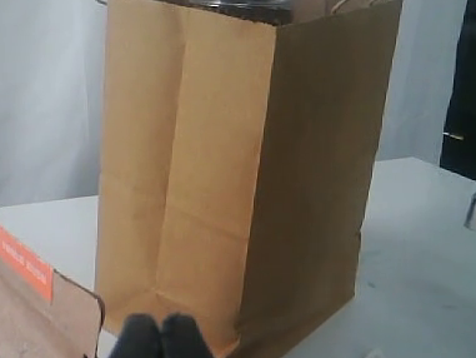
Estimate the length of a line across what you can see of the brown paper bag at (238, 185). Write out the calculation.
Actual size ≈ 21.7 cm
Edges: (102, 177), (366, 193)
Size in pixels = √((366 − 102)² + (193 − 177)²) = 264 px
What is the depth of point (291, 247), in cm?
43.4
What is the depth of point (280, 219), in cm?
40.7
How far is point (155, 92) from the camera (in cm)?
40.5
